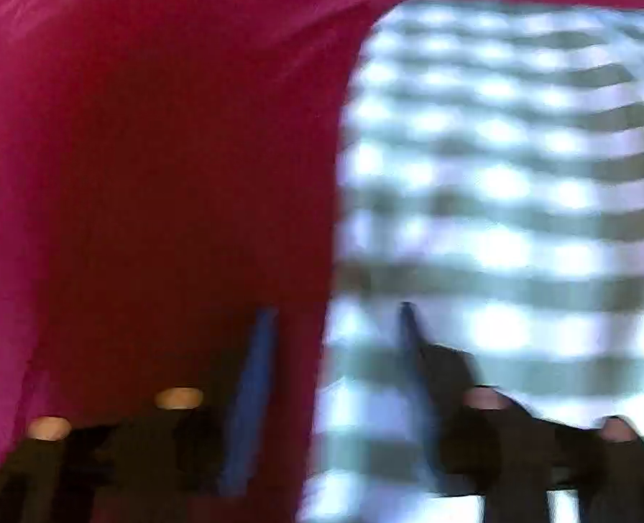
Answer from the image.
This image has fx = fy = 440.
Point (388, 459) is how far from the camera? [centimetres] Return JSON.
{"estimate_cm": 11.7}

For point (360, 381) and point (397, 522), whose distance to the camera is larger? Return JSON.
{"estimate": "point (360, 381)"}

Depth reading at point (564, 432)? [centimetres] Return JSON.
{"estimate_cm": 7.4}

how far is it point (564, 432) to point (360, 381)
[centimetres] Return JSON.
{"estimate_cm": 6.5}

